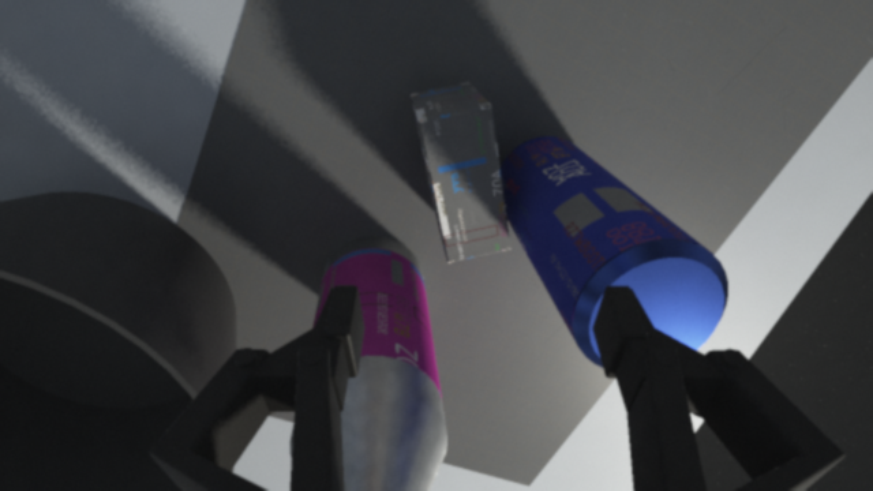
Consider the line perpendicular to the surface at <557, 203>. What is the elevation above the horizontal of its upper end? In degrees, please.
around 0°
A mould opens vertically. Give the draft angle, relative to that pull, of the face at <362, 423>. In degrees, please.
around 25°
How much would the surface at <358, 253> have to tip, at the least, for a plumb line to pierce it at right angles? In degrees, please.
around 90°
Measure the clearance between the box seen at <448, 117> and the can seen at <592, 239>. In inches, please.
around 0.2 inches
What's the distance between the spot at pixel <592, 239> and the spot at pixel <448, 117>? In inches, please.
around 3.0 inches
